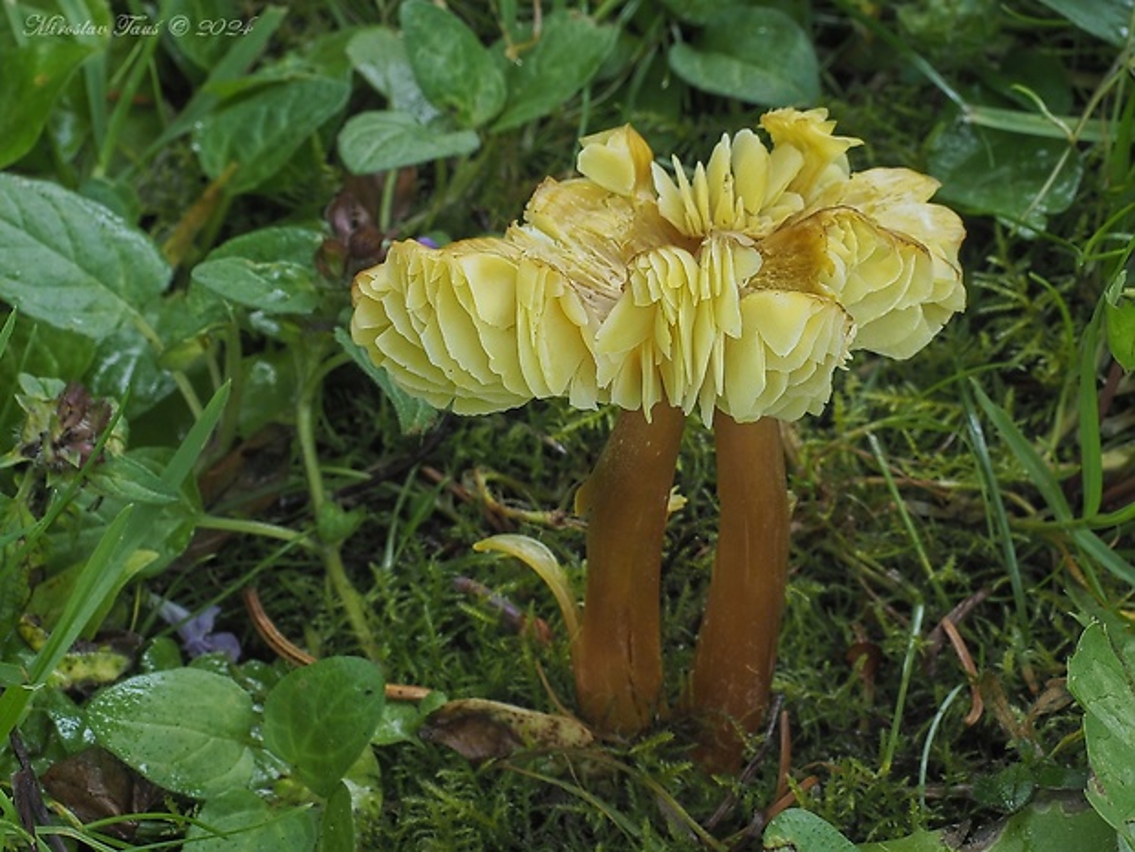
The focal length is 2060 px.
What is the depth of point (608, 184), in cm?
22.1
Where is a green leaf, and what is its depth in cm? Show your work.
Pixel: (178, 730)
Edges: (88, 704), (251, 752)
Size in the image = √((251 - 88)² + (752 - 704)²) = 170 px
Physical size ≈ 1.9 cm
Distance from the camera = focal length × physical size / size in the image = 2060 × 1.9 / 170 = 23.0 cm
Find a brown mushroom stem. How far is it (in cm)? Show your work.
Pixel: (742, 589)
Edges: (724, 768), (760, 420)
Size in the image = √((760 - 724)² + (768 - 420)²) = 350 px
Physical size ≈ 4.0 cm
Distance from the camera = focal length × physical size / size in the image = 2060 × 4.0 / 350 = 23.5 cm
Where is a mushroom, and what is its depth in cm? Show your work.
Pixel: (676, 352)
Edges: (583, 710), (764, 116)
Size in the image = √((764 - 583)² + (710 - 116)²) = 621 px
Physical size ≈ 6.3 cm
Distance from the camera = focal length × physical size / size in the image = 2060 × 6.3 / 621 = 20.9 cm
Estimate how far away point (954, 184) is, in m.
0.296
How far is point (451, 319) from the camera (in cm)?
20.1
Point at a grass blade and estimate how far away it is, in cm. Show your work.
Pixel: (996, 510)
Edges: (963, 385), (1027, 634)
Size in the image = √((1027 - 963)² + (634 - 385)²) = 257 px
Physical size ≈ 3.4 cm
Distance from the camera = focal length × physical size / size in the image = 2060 × 3.4 / 257 = 27.3 cm
